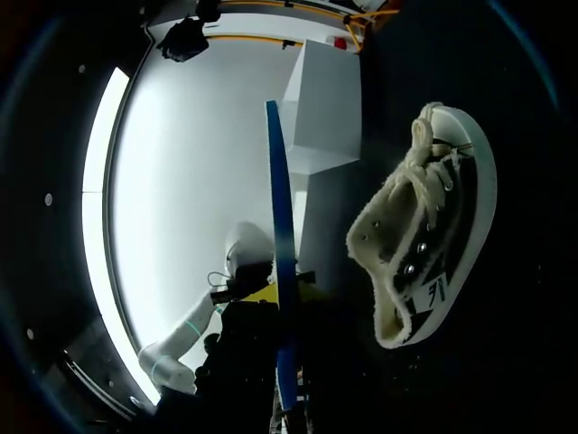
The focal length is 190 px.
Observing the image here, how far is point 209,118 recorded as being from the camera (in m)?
1.37

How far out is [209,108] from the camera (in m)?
1.36

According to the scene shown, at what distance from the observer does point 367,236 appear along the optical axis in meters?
0.18

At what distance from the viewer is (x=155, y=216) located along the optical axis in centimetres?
137.9

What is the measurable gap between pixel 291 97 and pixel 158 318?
223.2cm

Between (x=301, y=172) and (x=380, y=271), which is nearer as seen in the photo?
(x=380, y=271)

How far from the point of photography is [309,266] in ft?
2.07

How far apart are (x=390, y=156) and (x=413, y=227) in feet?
0.64

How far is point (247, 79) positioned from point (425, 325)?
1884mm

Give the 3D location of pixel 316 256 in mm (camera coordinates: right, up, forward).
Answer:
(80, -127, 568)

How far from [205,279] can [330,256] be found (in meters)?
1.42

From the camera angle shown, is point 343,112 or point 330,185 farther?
point 330,185

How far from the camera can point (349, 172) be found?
0.40 metres

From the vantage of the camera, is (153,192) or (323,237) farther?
(153,192)

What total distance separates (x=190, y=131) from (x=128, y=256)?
1.35 metres

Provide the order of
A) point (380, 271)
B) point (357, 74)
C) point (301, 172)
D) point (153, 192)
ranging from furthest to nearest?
point (153, 192) → point (301, 172) → point (357, 74) → point (380, 271)

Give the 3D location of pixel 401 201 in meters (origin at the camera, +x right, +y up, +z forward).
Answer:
(0.100, 0.012, 0.151)

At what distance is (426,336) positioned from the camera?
138 millimetres

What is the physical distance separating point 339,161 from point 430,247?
13.14 inches

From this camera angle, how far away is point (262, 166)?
1.51m

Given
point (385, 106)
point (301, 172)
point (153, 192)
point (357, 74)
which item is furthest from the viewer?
point (153, 192)

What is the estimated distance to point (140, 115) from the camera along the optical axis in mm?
1237

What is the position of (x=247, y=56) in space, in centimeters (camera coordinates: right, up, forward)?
(-41.1, 150.3, 132.4)
